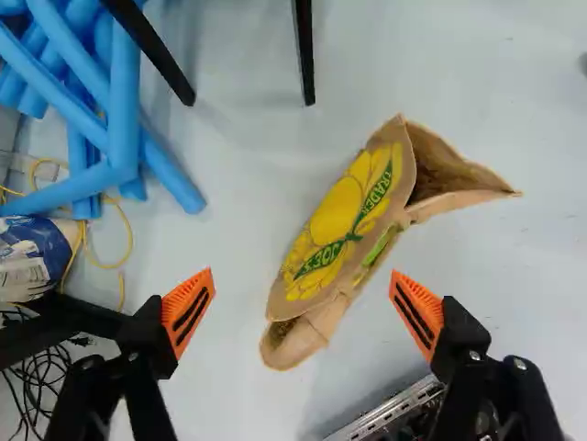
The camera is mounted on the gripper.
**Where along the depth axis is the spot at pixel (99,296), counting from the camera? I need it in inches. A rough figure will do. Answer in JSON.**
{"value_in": 26}

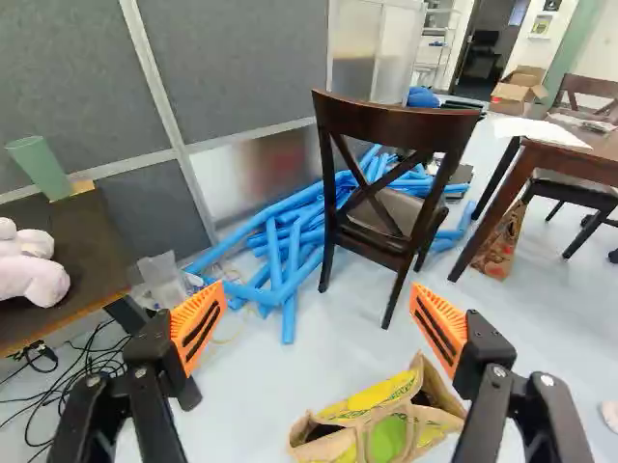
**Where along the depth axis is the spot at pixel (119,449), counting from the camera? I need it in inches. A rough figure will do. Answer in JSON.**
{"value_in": 29}

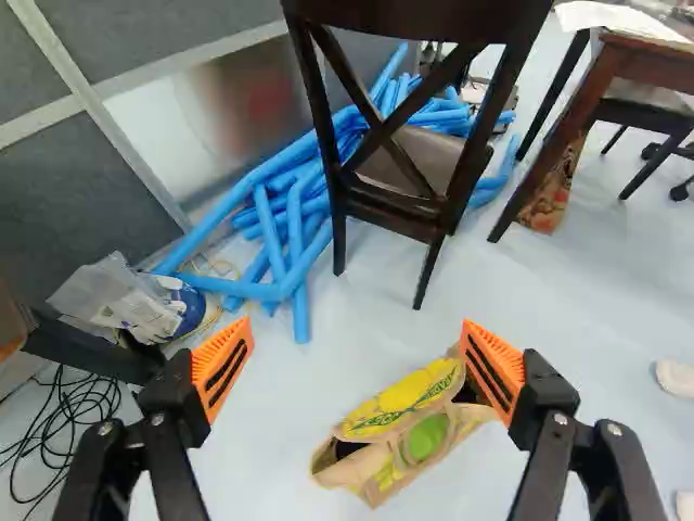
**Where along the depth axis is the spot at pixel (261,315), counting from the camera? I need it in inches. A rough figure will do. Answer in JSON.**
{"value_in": 40}

